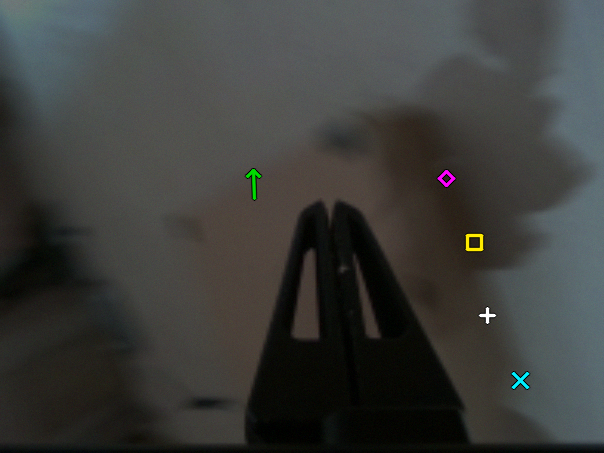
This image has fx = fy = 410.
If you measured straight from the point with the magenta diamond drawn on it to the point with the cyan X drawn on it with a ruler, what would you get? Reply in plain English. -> Just about 239 mm.
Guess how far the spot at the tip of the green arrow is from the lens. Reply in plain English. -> That's 577 mm.
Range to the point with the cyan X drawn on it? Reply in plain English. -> Around 446 mm.
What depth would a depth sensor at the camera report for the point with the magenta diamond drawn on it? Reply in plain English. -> 424 mm.
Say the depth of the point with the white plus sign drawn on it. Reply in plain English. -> Roughly 442 mm from the viewpoint.
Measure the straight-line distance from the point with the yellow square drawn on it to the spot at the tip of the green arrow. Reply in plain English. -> Roughly 309 mm in a straight line.
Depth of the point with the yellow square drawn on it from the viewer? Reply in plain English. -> Roughly 428 mm from the viewpoint.
